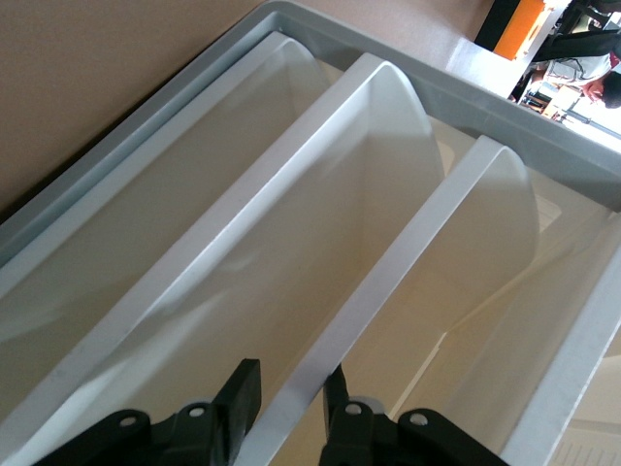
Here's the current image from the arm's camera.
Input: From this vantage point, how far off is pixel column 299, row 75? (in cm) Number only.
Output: 21.1
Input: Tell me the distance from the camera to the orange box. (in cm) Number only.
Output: 51.7
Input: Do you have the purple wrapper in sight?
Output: no
